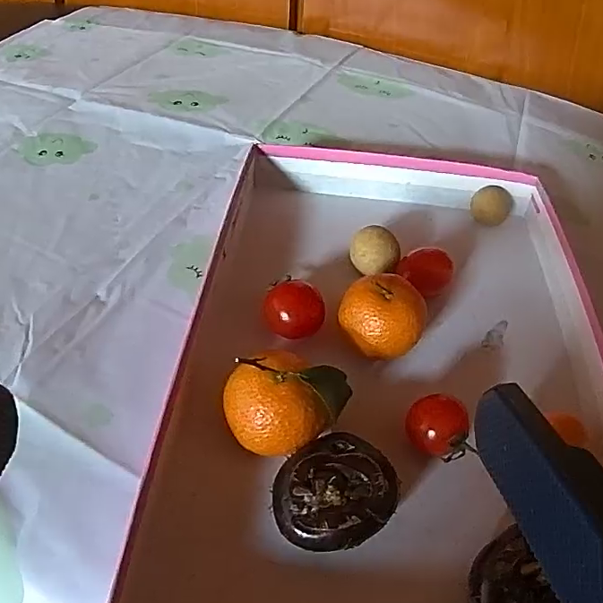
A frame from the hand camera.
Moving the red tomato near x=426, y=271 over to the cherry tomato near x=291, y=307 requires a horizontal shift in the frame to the left.
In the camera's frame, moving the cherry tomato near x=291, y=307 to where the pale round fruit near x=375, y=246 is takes 45 millimetres right, 26 millimetres up and 31 millimetres forward.
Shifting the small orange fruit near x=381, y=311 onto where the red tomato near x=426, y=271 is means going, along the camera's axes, 32 millimetres right, 13 millimetres up and 36 millimetres forward.
